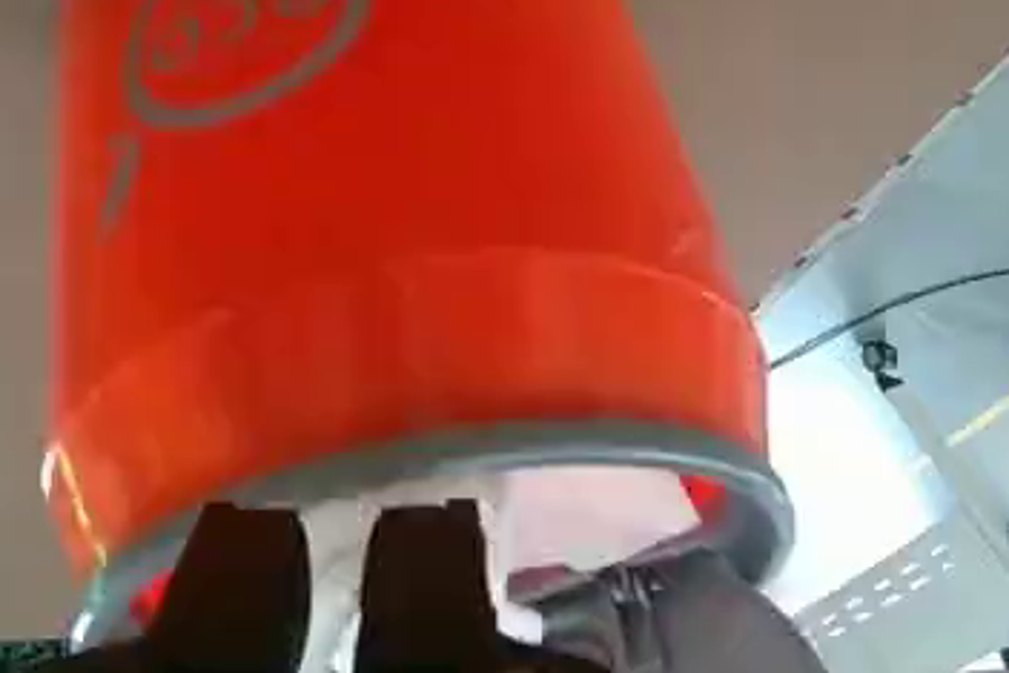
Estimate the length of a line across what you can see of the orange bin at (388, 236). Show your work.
Actual size: about 15.1 cm
Opposite edges: (59, 219), (692, 179)
Apparent size = sqrt((692 - 59)^2 + (219 - 179)^2) = 634 px
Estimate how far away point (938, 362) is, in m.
2.29
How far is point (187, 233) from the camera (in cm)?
22.9
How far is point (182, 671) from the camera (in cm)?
10.7
